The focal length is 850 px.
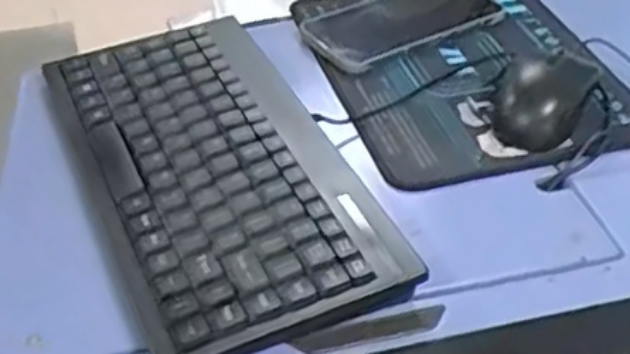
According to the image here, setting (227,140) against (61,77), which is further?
(61,77)

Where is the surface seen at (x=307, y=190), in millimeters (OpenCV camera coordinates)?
(-4, 8, 492)

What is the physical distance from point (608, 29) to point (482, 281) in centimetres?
35.0

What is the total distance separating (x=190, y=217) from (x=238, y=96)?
0.12 meters

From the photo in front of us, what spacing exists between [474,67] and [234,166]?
229 millimetres

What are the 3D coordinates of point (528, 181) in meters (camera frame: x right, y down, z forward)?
(0.137, 0.003, 0.546)

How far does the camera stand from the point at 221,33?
629 millimetres

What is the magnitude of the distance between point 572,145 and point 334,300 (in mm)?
222

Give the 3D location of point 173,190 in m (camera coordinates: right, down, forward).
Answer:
(-0.082, 0.008, 0.495)

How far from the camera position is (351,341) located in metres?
0.44

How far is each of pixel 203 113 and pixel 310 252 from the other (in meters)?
0.14

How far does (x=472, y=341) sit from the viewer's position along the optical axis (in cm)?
44.5

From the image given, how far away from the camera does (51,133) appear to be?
0.56 meters

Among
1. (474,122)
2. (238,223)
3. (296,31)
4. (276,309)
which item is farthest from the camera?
(296,31)

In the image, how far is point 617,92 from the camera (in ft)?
1.98

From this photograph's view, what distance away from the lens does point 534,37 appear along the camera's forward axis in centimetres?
68.4

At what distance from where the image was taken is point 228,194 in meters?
0.49

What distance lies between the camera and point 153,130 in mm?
541

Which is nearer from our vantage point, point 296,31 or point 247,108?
point 247,108

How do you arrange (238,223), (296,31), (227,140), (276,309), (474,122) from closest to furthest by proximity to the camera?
1. (276,309)
2. (238,223)
3. (227,140)
4. (474,122)
5. (296,31)

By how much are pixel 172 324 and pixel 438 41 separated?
0.34 metres

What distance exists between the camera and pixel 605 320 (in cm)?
45.9

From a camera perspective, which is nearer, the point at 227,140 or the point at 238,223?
the point at 238,223
